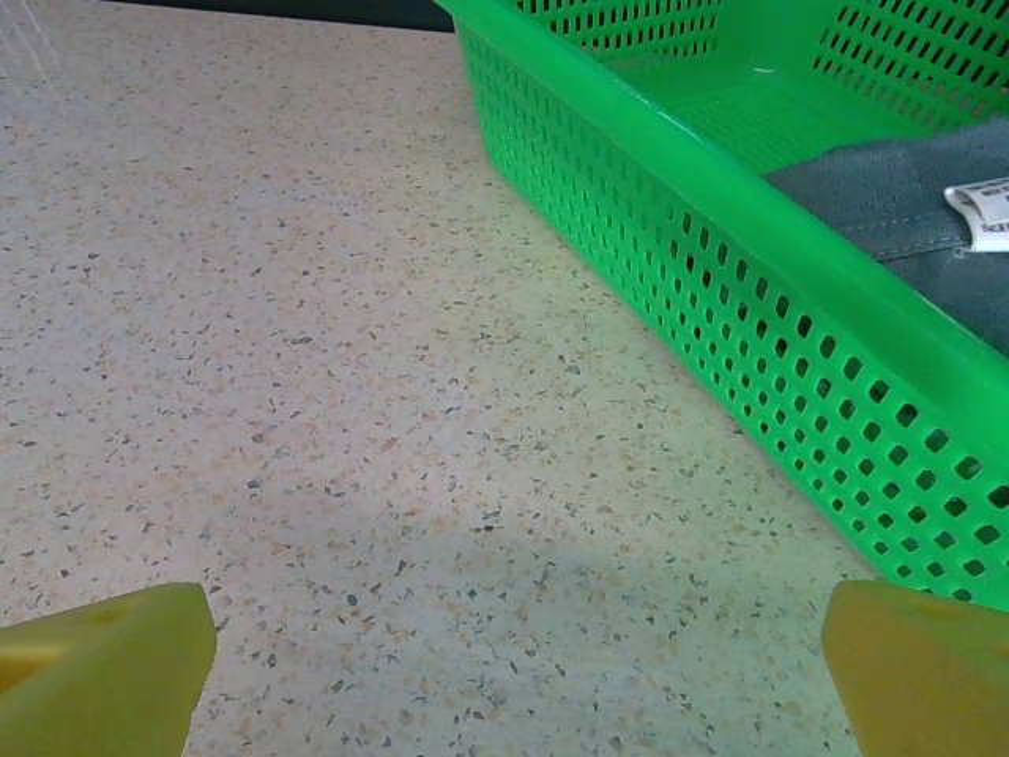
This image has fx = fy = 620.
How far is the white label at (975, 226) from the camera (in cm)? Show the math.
Physical size ≈ 1.4 cm
Edge pixels: (975, 183), (975, 251)
Size in the image = 251 - 183 = 68 px
Depth = focal length × physical size / size in the image = 620 × 1.4 / 68 = 12.8 cm
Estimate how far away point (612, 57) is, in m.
0.33
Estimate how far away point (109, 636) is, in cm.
7.3
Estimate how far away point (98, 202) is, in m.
0.28
